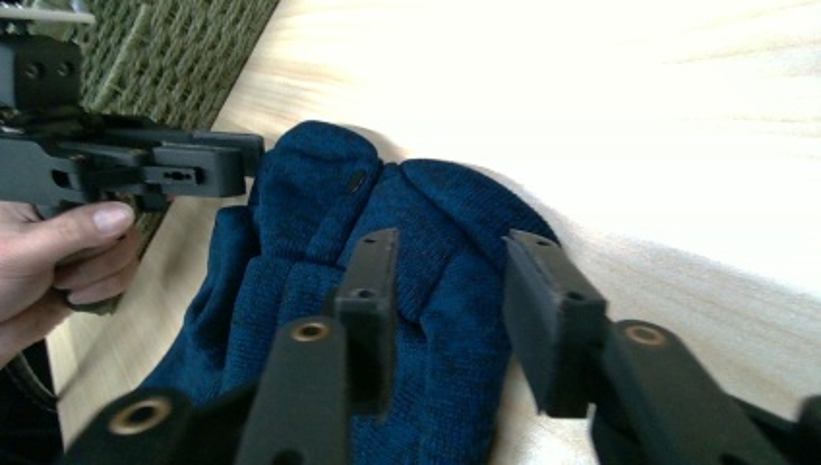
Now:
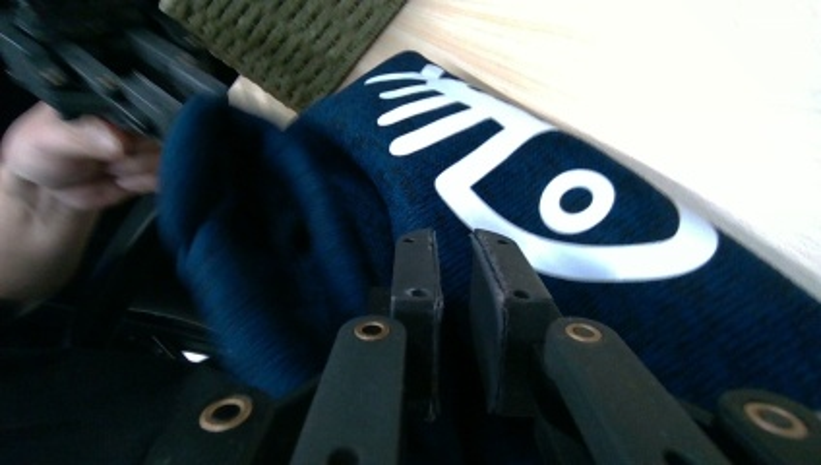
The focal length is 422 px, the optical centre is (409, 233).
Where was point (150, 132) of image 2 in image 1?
moved
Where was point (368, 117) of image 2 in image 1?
moved
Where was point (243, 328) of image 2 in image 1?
moved
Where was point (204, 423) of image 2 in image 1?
on the gripper
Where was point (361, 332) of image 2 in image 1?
on the gripper
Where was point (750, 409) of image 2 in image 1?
on the gripper
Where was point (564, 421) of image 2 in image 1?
on the gripper
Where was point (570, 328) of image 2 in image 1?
on the gripper
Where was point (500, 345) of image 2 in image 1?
on the gripper
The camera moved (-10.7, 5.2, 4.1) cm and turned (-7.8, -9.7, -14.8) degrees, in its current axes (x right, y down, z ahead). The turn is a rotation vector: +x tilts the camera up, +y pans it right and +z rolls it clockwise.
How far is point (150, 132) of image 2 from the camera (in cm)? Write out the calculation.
Match in image 1: it moved, so can't triangulate
Depth by eye ~ 17.2 cm
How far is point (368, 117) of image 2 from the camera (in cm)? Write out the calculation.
Match in image 1: it moved, so can't triangulate
Depth by eye ~ 20.5 cm
